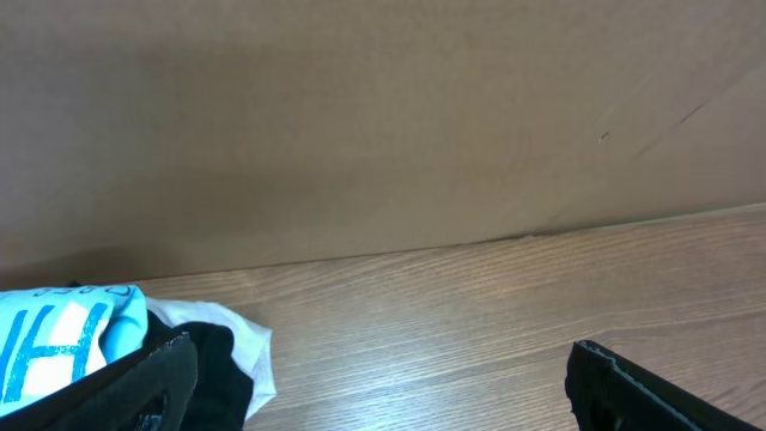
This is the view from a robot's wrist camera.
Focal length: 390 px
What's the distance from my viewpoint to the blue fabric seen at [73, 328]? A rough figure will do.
23 cm
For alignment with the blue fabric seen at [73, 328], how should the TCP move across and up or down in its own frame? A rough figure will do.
19 cm to the left, then 9 cm down
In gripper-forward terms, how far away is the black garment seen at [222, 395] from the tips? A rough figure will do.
16 cm
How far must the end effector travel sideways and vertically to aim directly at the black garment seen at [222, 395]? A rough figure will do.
14 cm to the left, then 21 cm down
